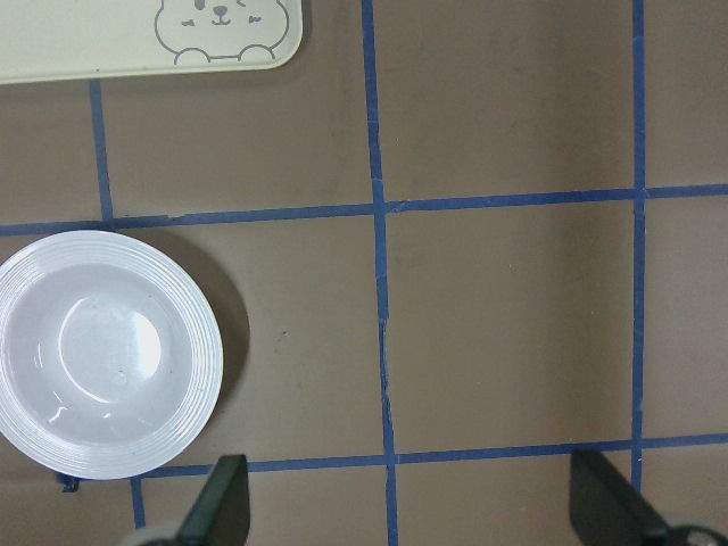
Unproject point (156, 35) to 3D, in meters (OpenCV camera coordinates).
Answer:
(-0.183, -0.207, 0.460)

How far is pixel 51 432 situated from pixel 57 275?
14.4 centimetres

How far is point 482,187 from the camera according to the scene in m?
0.48

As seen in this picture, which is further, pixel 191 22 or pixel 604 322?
pixel 604 322

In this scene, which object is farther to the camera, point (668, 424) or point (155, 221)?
point (668, 424)

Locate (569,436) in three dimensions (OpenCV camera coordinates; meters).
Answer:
(0.197, 0.159, 0.514)

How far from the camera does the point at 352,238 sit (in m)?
0.49

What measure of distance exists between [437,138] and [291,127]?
0.13m

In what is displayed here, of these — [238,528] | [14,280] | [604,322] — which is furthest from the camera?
[604,322]

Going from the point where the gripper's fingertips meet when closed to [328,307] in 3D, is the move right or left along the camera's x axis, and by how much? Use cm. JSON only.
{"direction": "left", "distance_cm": 4.7}

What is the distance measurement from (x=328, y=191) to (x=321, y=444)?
0.24 m

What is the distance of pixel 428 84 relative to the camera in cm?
47.2

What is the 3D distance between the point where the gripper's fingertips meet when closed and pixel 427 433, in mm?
367

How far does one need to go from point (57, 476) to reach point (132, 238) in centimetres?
25.4

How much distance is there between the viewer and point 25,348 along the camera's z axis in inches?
18.70

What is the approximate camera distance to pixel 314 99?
472 mm

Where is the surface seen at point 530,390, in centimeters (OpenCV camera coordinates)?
(15.8, 11.3, 50.8)

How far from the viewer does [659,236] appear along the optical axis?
0.49m

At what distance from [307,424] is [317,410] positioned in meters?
0.02

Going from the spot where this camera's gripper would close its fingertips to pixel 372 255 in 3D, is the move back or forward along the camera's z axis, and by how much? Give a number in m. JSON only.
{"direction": "forward", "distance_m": 0.329}

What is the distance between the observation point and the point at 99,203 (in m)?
0.48

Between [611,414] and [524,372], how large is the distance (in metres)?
0.10

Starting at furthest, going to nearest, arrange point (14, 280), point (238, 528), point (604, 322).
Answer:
point (604, 322) → point (14, 280) → point (238, 528)

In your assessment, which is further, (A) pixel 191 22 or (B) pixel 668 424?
(B) pixel 668 424

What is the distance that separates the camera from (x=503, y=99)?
0.47m

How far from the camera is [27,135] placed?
1.546 ft

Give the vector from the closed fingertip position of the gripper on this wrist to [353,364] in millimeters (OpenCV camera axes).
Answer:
(-24, 29, 341)
